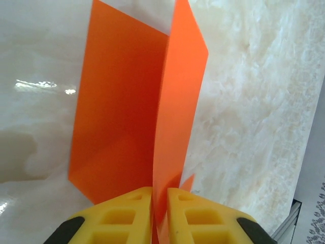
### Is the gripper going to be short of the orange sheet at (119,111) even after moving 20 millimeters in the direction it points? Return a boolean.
true

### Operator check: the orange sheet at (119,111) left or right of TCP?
left

